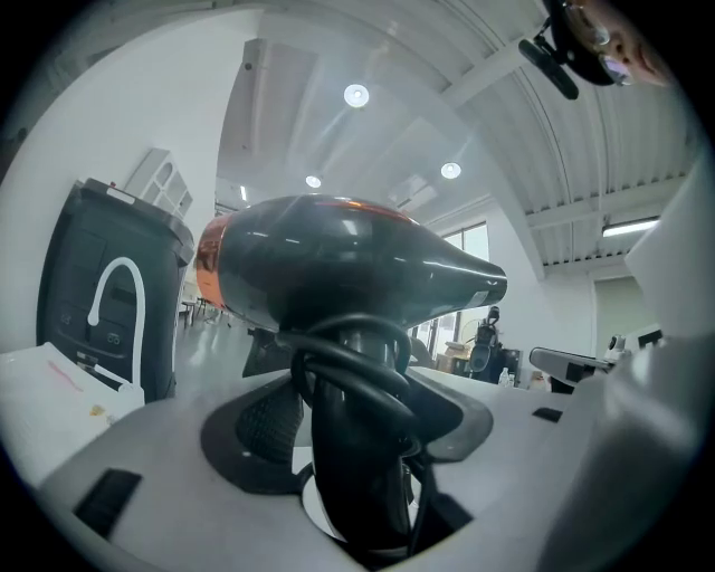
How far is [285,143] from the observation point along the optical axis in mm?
4190

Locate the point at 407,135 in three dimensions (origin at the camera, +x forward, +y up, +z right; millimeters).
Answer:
(3437, 3944, 1358)

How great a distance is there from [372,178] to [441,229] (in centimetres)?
304.6

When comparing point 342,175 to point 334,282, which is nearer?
point 334,282

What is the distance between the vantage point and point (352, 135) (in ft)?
12.735

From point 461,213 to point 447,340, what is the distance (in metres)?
4.026

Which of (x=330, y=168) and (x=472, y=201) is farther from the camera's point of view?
(x=330, y=168)

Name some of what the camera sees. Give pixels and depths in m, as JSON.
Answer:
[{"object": "hair dryer", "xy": [346, 263], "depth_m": 0.076}]

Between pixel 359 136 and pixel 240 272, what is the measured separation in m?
5.707

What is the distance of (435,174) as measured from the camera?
4.224 m

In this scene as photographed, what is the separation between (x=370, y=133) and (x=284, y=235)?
555.4 centimetres

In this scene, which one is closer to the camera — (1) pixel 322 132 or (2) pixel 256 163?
(1) pixel 322 132

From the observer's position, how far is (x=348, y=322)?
3.14 inches

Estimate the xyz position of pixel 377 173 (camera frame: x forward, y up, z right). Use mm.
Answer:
(4977, 3744, 722)

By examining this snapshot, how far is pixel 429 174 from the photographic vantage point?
431.0 centimetres

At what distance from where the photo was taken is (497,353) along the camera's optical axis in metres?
2.411

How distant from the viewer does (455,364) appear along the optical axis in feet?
10.566

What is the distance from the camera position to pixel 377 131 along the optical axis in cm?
359.0
